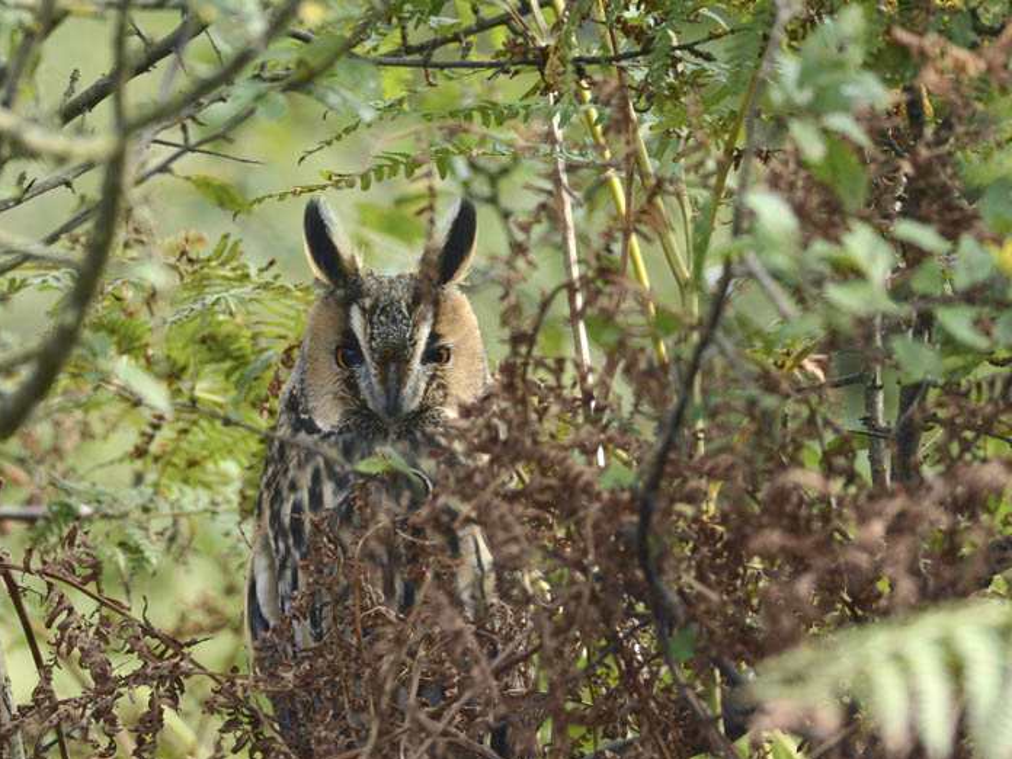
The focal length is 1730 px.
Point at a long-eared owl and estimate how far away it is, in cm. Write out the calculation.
Position in the image: (364, 406)
Opposite edges: (290, 650), (464, 201)
Apparent size = √((464 - 290)² + (650 - 201)²) = 482 px
True size ≈ 26.0 cm
Distance from the camera = focal length × true size / apparent size = 1730 × 26.0 / 482 = 93.3 cm
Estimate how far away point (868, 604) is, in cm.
60.7
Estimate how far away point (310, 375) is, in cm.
95.6
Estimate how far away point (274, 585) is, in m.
0.925
